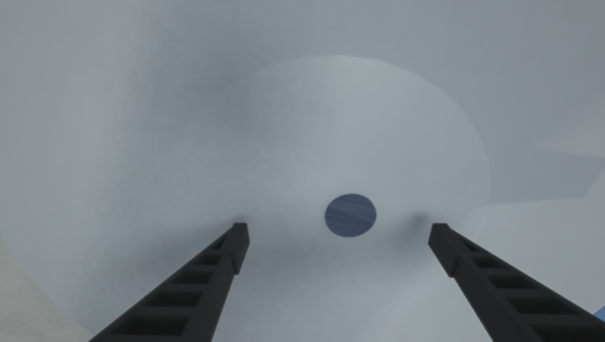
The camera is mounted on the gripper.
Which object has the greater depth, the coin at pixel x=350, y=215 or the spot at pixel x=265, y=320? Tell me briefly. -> I'd go with the spot at pixel x=265, y=320.
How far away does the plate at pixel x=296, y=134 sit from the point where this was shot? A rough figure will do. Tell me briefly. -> Roughly 9 centimeters.
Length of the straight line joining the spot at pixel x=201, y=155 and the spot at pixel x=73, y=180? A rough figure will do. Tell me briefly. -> Approximately 5 centimeters.
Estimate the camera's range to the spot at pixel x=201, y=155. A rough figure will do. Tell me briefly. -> Looks like 10 centimeters.
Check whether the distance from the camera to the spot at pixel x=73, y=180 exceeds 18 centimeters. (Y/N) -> N
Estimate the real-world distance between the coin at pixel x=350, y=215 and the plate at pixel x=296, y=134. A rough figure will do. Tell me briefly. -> My estimate is 5 centimeters.
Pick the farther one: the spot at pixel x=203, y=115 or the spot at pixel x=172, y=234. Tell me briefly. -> Looks like the spot at pixel x=172, y=234.
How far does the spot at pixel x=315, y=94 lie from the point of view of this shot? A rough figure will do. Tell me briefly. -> Approximately 9 centimeters.
